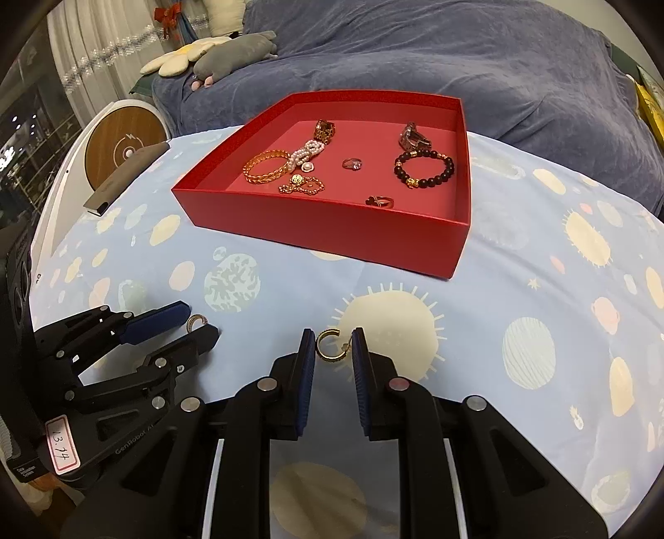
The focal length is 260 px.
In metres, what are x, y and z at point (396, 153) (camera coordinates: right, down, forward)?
(0.069, -0.125, 0.250)

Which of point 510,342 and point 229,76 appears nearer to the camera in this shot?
point 510,342

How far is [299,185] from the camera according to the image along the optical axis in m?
0.24

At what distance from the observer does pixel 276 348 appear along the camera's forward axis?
0.15m

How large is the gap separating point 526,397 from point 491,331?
4.9 centimetres

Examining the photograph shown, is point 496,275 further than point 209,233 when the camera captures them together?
No

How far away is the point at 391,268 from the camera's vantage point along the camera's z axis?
168mm

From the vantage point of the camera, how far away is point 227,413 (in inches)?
2.58

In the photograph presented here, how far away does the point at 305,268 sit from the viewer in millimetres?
179

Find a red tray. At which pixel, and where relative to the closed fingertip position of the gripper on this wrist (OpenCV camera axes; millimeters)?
(332, 228), offset (-1, -62, 29)

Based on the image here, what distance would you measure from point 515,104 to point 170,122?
4.480ft

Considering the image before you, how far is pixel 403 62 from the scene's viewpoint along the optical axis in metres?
0.56

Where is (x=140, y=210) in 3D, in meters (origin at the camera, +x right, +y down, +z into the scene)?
(-0.276, -0.085, 0.284)

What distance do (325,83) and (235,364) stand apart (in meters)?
0.80

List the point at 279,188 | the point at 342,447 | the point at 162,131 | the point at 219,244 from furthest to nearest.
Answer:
1. the point at 162,131
2. the point at 279,188
3. the point at 219,244
4. the point at 342,447

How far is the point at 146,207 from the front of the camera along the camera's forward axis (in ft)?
0.93

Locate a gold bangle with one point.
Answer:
[266,166]

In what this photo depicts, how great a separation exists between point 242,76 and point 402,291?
41.16 inches

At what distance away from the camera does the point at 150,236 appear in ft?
0.78
